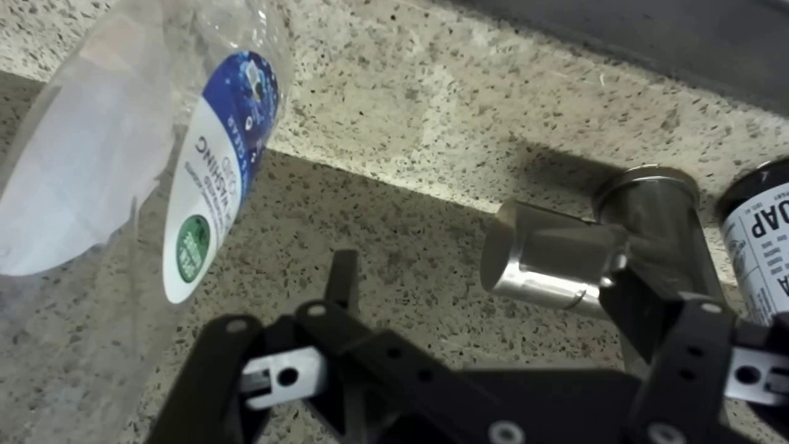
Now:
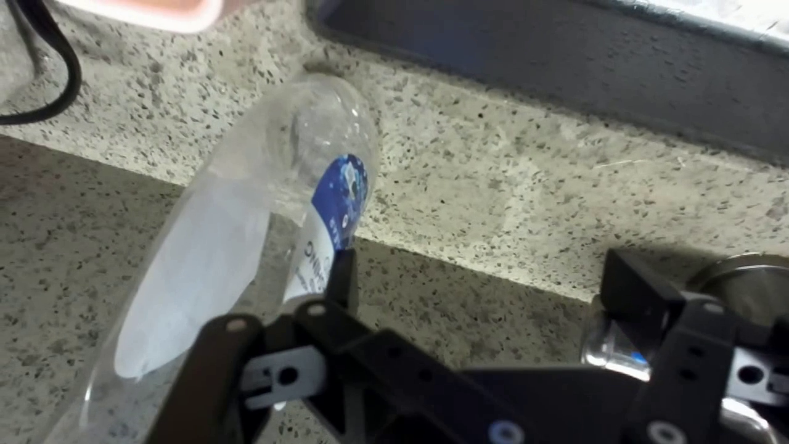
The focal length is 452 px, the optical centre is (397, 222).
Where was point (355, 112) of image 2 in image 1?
[261, 10]
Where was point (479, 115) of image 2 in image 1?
[392, 16]
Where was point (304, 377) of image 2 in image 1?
on the gripper
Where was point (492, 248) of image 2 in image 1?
[412, 162]
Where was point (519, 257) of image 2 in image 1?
[438, 172]
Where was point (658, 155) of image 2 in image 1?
[565, 65]
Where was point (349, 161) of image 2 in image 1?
[251, 59]
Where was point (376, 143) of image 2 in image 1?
[287, 48]
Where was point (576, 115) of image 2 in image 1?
[487, 20]
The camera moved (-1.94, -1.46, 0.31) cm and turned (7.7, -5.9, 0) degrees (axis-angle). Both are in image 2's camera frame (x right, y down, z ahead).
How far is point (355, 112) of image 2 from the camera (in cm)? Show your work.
In image 1: (261, 10)
Lens distortion: small
With the camera's turn undone = (261, 10) rotated by (-7.7, 5.9, 0) degrees = (316, 84)
Shift in x = 316 - 355 = -39 px
Pixels from centre = 316 - 397 = -81 px
Depth = (focal length * move right - pixels from centre * move ahead) / shift = (452 * (-1.94) - (-81) * 0.31) / (-39) = (-876.88 - (-25.11)) / (-39) = -851.77 / (-39) = 21.8 cm
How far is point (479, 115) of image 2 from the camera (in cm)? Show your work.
In image 1: (392, 16)
Lens distortion: small
With the camera's turn undone = (392, 16) rotated by (-7.7, 5.9, 0) degrees = (438, 85)
Shift in x = 438 - 479 = -41 px
Pixels from centre = 438 - 397 = 41 px
Depth = (focal length * move right - pixels from centre * move ahead) / shift = (452 * (-1.94) - 41 * 0.31) / (-41) = (-876.88 - 12.71) / (-41) = -889.59 / (-41) = 21.7 cm
